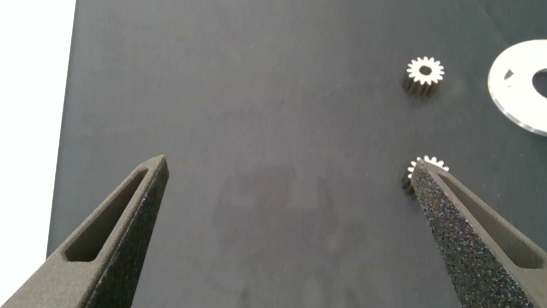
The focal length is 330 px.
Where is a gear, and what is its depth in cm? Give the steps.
Position in the image: (425, 72)
Endpoints: (416, 93), (431, 57)
Span in the image = √((431 - 416)² + (93 - 57)²) = 39 px
Physical span ≈ 4.6 cm
Depth = focal length · physical span / span in the image = 330 · 4.6 / 39 = 38.9 cm
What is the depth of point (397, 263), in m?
0.325
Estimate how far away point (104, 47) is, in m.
0.484
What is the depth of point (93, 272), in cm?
7.4
